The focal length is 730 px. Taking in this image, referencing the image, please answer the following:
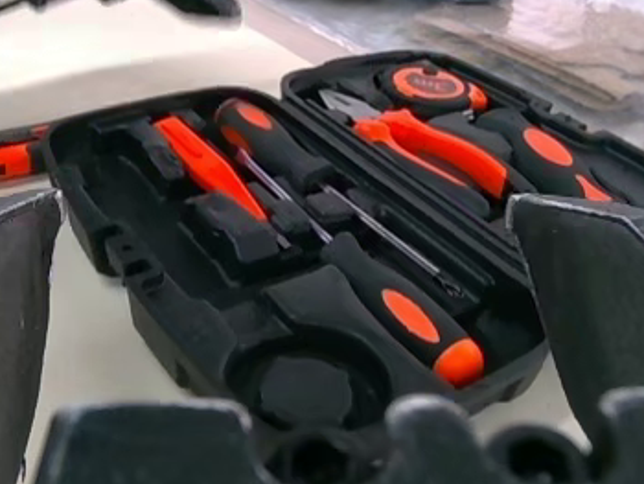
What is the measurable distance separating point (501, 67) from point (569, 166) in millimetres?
191

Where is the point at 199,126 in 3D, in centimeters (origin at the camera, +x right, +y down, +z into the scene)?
(-6.8, -6.5, 39.8)

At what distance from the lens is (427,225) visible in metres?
0.34

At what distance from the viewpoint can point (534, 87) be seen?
0.54 m

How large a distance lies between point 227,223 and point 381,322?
8.5 cm

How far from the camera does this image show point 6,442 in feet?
0.24

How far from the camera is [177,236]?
1.085 ft

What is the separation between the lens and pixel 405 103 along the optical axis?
445 millimetres

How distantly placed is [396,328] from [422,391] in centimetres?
3.3

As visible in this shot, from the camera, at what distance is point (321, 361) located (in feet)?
0.88

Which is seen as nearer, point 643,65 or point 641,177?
point 641,177

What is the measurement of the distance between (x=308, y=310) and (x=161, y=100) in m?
0.18

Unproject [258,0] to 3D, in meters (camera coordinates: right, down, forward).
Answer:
(-0.058, -0.223, 0.657)

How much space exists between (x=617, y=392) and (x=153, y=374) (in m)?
0.22

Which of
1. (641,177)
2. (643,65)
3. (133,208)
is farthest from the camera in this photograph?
(643,65)

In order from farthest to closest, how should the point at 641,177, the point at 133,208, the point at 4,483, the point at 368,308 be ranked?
1. the point at 641,177
2. the point at 133,208
3. the point at 368,308
4. the point at 4,483

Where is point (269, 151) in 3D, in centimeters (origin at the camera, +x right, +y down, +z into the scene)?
(-2.7, -4.7, 37.5)

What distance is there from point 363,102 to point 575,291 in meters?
0.37

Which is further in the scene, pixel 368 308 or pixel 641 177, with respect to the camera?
pixel 641 177

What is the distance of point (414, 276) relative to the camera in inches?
12.40

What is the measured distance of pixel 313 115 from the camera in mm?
405

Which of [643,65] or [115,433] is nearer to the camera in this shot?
[115,433]

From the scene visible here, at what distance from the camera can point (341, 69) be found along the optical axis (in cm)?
46.9
